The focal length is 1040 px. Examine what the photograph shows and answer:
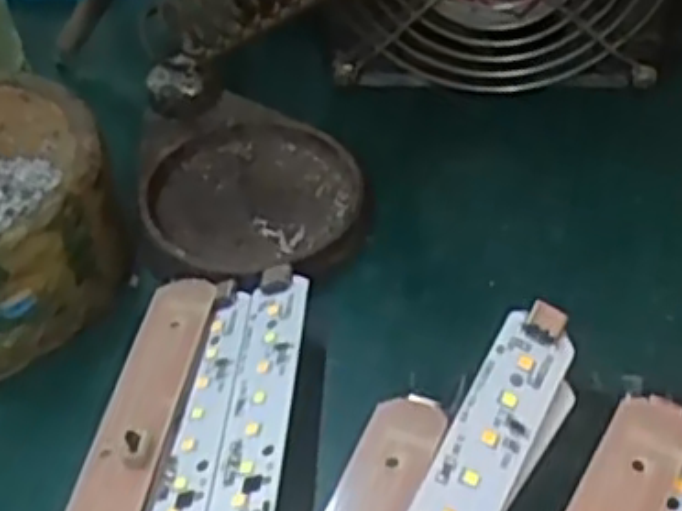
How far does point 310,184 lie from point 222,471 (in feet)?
0.362

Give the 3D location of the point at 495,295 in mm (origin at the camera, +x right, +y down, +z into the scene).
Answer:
(44, 11, 295)

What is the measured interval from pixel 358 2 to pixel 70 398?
5.89 inches

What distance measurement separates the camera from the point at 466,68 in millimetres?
351

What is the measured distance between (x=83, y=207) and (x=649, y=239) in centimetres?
16.3

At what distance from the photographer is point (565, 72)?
1.144 feet

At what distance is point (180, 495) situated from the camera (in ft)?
0.828

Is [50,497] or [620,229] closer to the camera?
[50,497]

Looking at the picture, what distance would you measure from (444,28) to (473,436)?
0.161 meters

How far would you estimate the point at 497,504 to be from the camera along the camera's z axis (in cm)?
22.1

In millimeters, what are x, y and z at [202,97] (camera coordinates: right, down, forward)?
(-45, -52, 345)

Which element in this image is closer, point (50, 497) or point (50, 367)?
point (50, 497)

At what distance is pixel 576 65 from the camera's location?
0.345 meters

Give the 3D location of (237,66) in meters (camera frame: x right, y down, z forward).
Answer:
(-0.035, -0.064, 0.359)

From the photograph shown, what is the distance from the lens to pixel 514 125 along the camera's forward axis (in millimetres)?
352

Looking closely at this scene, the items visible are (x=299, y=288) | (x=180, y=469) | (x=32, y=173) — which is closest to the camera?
(x=180, y=469)

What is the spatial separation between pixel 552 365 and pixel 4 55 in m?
0.248

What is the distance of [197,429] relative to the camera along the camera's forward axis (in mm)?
266

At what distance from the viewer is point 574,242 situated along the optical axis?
30.9cm

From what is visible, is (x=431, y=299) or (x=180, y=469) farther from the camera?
(x=431, y=299)

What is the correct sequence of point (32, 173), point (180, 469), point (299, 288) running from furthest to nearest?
point (32, 173) → point (299, 288) → point (180, 469)

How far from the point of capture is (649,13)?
0.326 metres

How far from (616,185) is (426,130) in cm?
6.8
